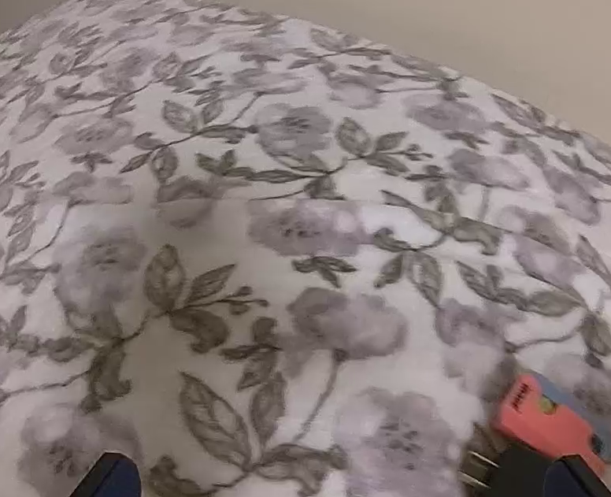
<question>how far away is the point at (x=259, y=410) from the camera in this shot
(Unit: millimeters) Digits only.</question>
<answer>235</answer>
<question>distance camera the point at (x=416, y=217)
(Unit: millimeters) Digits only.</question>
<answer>319</answer>
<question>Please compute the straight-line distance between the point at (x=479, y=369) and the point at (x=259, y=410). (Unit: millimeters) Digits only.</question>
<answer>125</answer>
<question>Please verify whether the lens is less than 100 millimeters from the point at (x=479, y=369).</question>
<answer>Nope</answer>
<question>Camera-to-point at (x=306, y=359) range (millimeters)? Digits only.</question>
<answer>256</answer>
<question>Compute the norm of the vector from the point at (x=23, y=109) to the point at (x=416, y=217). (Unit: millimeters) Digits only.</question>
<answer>391</answer>
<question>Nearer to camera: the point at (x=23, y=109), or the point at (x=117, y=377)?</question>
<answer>point at (x=117, y=377)</answer>
